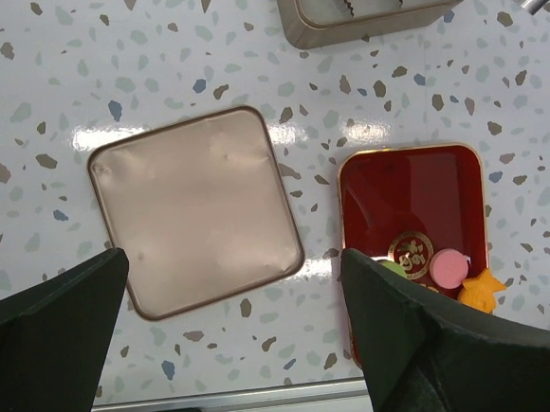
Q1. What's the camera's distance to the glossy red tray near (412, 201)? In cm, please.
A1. 41.4 centimeters

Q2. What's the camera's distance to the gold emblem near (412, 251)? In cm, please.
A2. 41.3 centimeters

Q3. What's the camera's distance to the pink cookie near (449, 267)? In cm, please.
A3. 41.2 centimeters

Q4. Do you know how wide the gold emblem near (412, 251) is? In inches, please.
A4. 2.0 inches

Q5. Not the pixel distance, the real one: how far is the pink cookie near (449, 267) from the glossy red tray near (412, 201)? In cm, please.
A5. 8.6 centimeters

